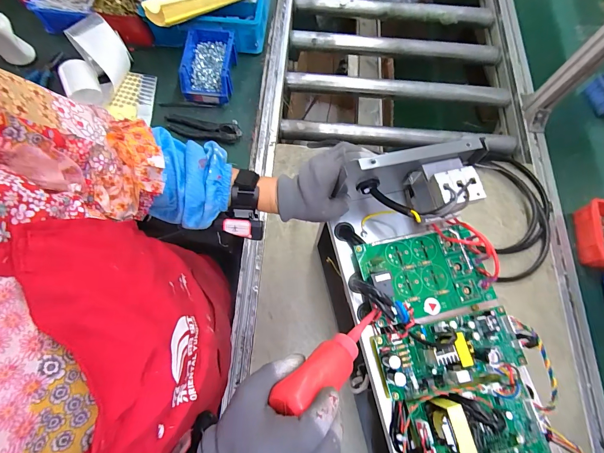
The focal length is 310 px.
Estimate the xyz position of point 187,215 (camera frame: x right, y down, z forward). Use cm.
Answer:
(-14.1, -1.3, 38.1)

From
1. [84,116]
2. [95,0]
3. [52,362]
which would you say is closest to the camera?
[52,362]

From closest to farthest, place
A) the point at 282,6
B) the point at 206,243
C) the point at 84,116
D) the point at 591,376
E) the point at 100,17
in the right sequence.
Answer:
the point at 84,116, the point at 591,376, the point at 100,17, the point at 282,6, the point at 206,243

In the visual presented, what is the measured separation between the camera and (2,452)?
0.507 ft

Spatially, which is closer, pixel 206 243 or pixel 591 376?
pixel 591 376

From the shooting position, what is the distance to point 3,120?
195 millimetres

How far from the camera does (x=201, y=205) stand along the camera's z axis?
1.256 feet

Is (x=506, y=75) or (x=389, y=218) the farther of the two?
(x=506, y=75)

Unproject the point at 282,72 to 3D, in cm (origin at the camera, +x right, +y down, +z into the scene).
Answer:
(-4.9, -39.3, 78.9)

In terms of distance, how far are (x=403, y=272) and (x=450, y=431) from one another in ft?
0.58

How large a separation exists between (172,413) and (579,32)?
1317 millimetres

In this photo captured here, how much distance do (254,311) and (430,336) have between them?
12.89 inches

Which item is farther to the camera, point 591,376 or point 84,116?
point 591,376

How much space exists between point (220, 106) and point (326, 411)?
0.66 metres

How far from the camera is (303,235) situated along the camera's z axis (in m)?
0.64

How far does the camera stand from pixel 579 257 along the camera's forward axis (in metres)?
0.64

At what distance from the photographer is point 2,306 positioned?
0.17 meters

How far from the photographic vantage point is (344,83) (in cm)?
80.0

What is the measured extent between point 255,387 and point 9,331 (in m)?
0.19

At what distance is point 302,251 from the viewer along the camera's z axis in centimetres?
63.2

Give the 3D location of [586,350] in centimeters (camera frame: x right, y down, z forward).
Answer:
(55.5, 24.1, 60.2)

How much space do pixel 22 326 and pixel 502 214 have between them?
793 mm

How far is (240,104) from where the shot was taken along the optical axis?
716 mm
